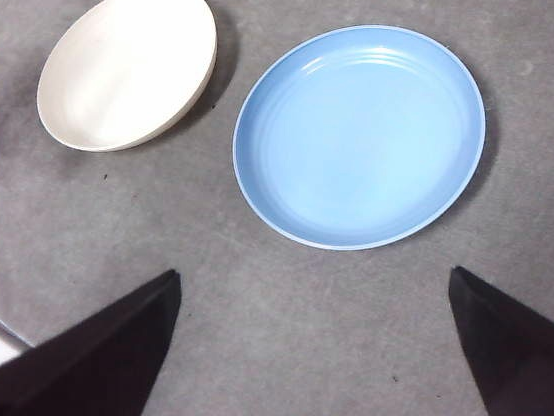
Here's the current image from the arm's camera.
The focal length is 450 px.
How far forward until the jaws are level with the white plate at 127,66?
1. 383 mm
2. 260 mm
1. 383 mm

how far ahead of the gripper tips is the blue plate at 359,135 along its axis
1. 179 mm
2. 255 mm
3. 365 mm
2. 255 mm

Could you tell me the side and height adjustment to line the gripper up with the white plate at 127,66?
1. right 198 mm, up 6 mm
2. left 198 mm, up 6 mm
2. left 198 mm, up 6 mm

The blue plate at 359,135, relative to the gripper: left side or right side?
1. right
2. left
1. right

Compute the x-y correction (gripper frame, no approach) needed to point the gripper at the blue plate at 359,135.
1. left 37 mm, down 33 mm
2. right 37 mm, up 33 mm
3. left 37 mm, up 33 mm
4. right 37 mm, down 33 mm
4. right 37 mm, down 33 mm

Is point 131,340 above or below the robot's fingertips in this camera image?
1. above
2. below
2. below

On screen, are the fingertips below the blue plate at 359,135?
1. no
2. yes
2. yes

